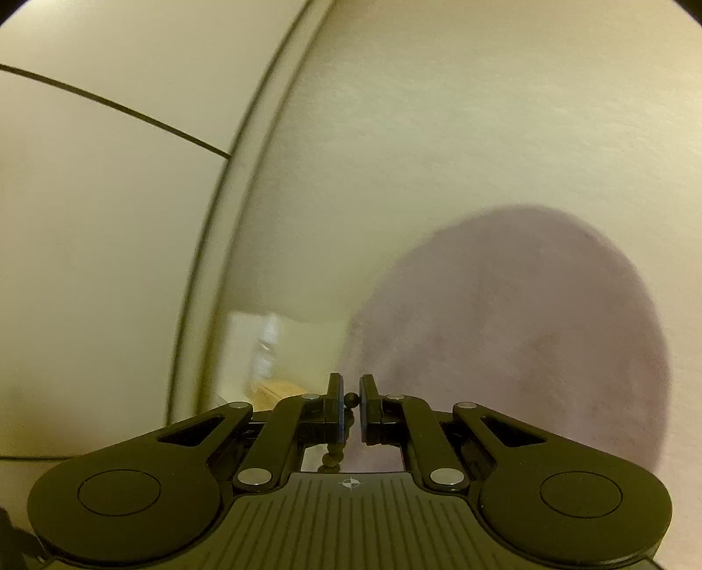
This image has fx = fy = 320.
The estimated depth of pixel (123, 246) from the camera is eighteen inches.
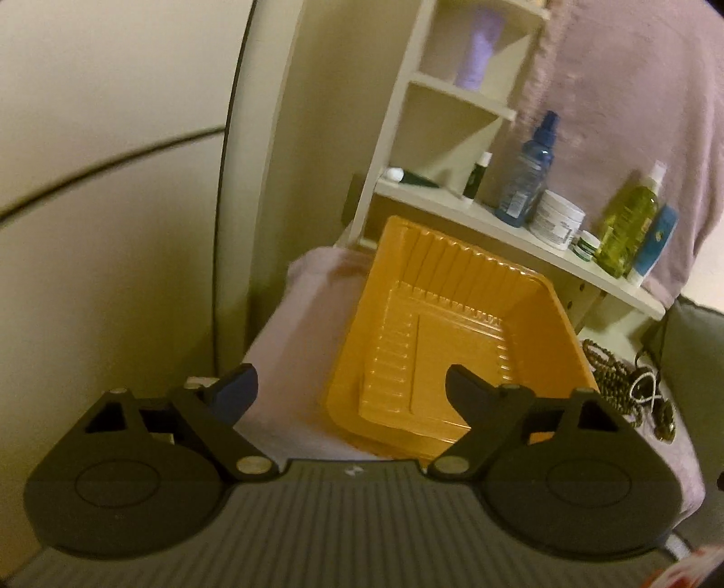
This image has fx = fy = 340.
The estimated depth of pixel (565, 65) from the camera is eleven inches.
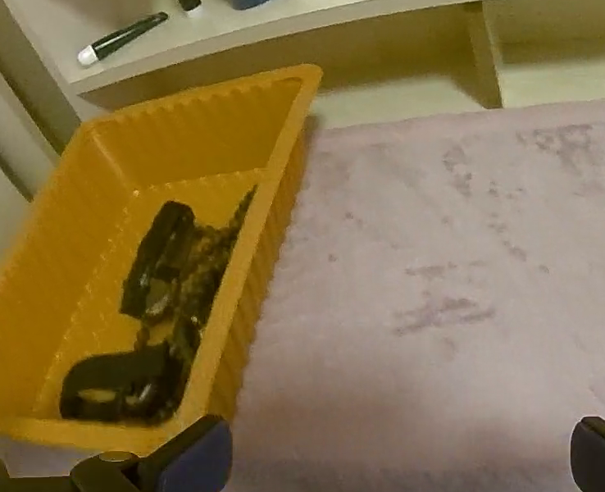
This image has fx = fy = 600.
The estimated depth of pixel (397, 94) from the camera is eighteen inches.
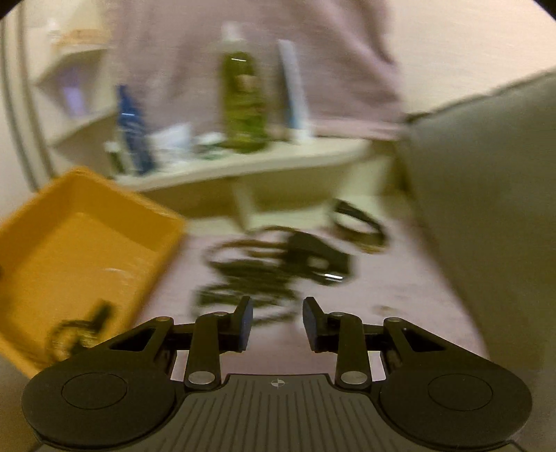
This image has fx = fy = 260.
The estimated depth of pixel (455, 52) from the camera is ten inches.
